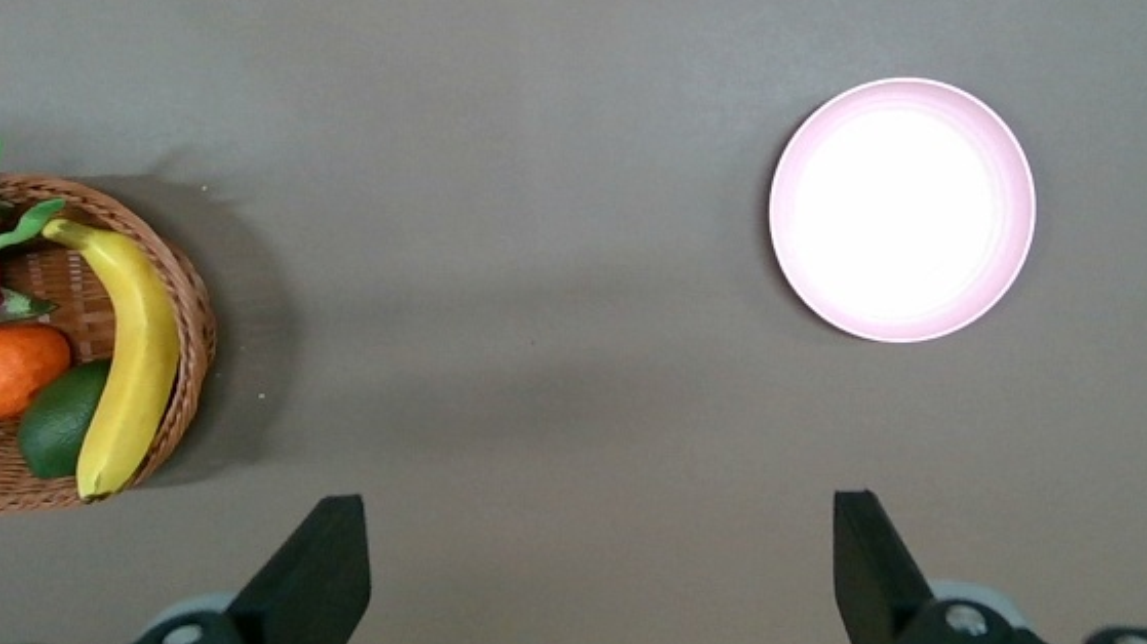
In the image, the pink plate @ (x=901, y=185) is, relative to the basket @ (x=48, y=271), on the right.
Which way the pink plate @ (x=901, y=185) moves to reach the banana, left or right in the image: left.
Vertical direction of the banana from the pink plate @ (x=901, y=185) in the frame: down
